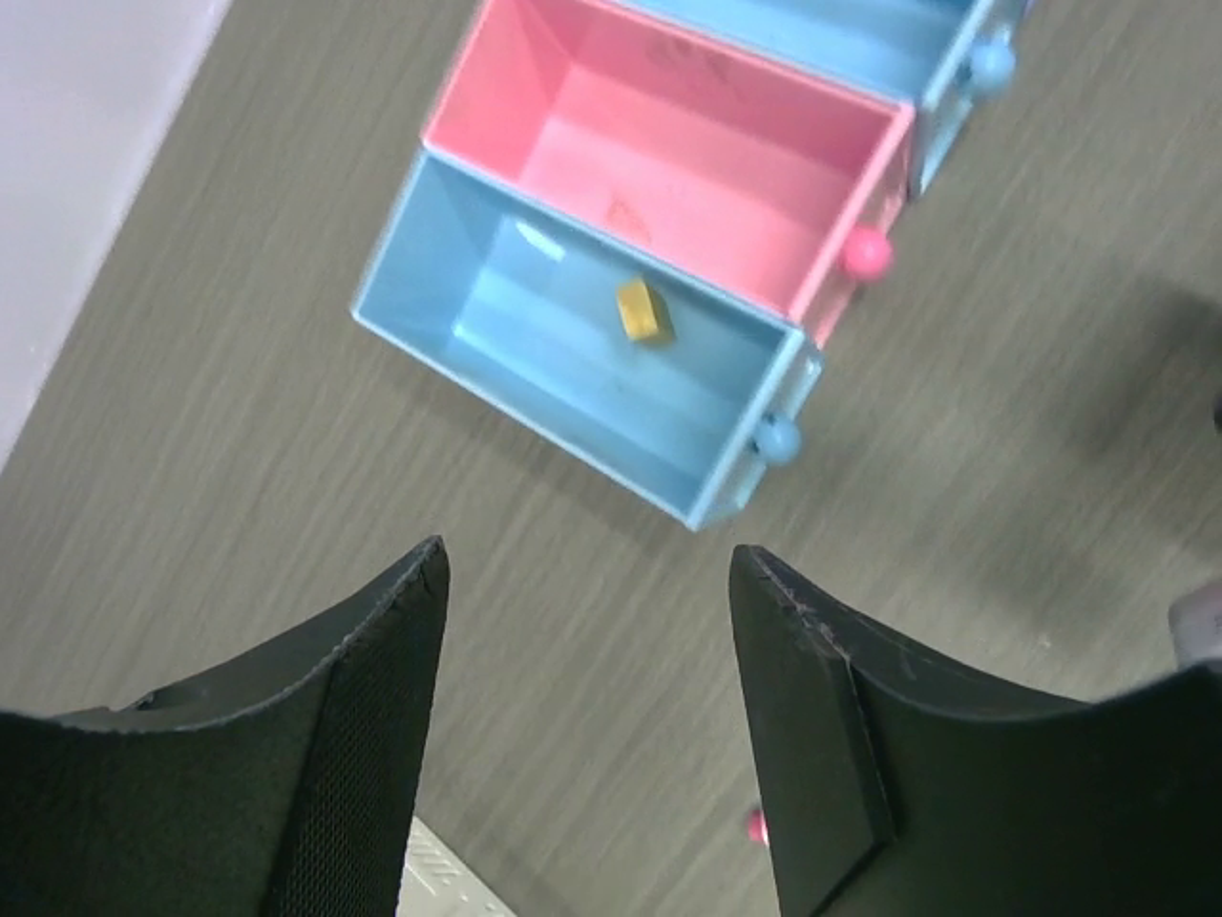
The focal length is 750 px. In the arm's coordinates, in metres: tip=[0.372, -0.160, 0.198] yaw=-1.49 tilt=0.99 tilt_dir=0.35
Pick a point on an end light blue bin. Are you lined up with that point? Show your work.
End light blue bin: pixel (485, 285)
Where the gripper would land if lowered straight down: (758, 531)
Offset right in the image: about -0.127 m
Offset up in the image: about 0.117 m
Image right, in the arm's axes = (cos(yaw), sin(yaw)) = (cos(-1.49), sin(-1.49)) = (0.081, -0.997)
Image up, in the arm's axes = (-sin(yaw), cos(yaw)) = (0.997, 0.081)
Move = offset right * image right + offset up * image up = -0.127 * (0.081, -0.997) + 0.117 * (0.997, 0.081) = (0.106, 0.136) m
Target = tip + move = (0.372, -0.160) + (0.106, 0.136) = (0.478, -0.024) m
Length of the move = sqrt(0.106^2 + 0.136^2) = 0.172 m
Lined up (within 0.02 m)? 0.172 >= 0.02, so no
